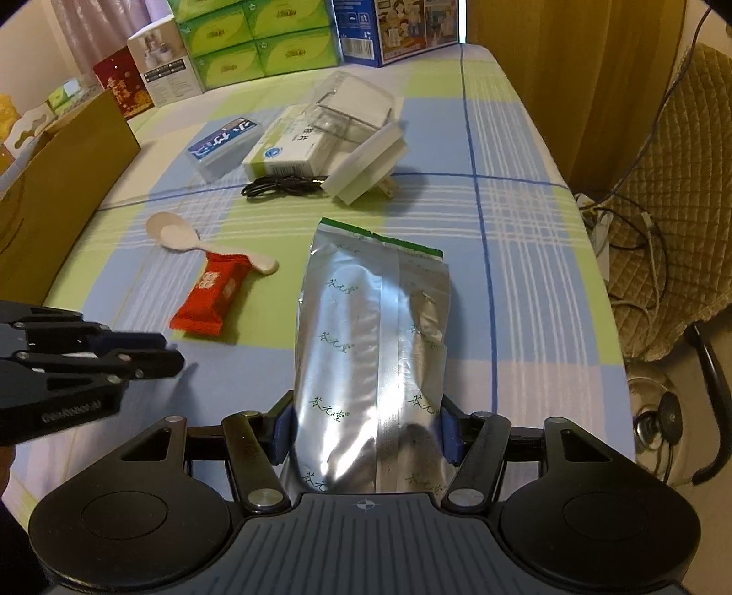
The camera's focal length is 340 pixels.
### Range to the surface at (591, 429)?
~155 mm

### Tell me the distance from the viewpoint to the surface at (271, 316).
~223 mm

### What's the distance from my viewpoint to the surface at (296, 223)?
~267 mm

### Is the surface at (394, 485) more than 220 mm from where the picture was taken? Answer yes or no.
no

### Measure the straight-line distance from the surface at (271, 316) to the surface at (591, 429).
~212 mm

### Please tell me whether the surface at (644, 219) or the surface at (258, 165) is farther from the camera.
the surface at (644, 219)

